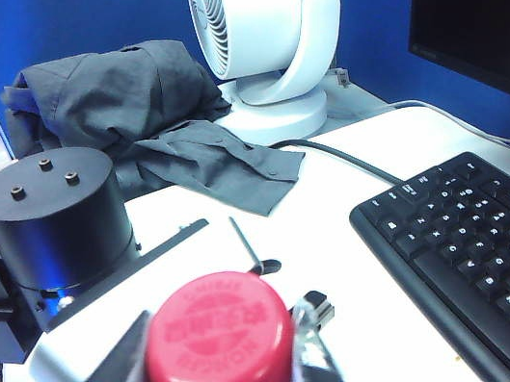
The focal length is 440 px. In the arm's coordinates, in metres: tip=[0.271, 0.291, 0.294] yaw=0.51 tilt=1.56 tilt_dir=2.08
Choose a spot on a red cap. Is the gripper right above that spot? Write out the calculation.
Red cap: pixel (220, 328)
Going straight down, the gripper lands at: (223, 319)
Error right in the image ≈ 0.001 m
Error up in the image ≈ -0.008 m
Image right, in the arm's axes = (cos(yaw), sin(yaw)) = (cos(0.51), sin(0.51)) = (0.873, 0.488)
Image up, in the arm's axes = (-sin(yaw), cos(yaw)) = (-0.488, 0.873)
Move = error right × image right + error up × image up = 0.001 × (0.873, 0.488) + (-0.008) × (-0.488, 0.873) = (0.005, -0.006) m
Goal = tip + move = (0.271, 0.291) + (0.005, -0.006) = (0.276, 0.285) m
Distance to move = √(0.005² + (-0.006)²) = 0.008 m
Lined up (within 0.02 m)? 0.008 < 0.02, so yes
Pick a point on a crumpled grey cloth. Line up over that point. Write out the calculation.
Crumpled grey cloth: pixel (132, 113)
Going straight down, the gripper lands at: (223, 319)
Error right in the image ≈ -0.163 m
Error up in the image ≈ 0.385 m
Image right, in the arm's axes = (cos(yaw), sin(yaw)) = (cos(0.51), sin(0.51)) = (0.873, 0.488)
Image up, in the arm's axes = (-sin(yaw), cos(yaw)) = (-0.488, 0.873)
Move = error right × image right + error up × image up = -0.163 × (0.873, 0.488) + 0.385 × (-0.488, 0.873) = (-0.330, 0.257) m
Goal = tip + move = (0.271, 0.291) + (-0.330, 0.257) = (-0.059, 0.548) m
Distance to move = √((-0.330)² + 0.257²) = 0.418 m
Already lined up (within 0.02 m)? 0.418 ≥ 0.02, so no
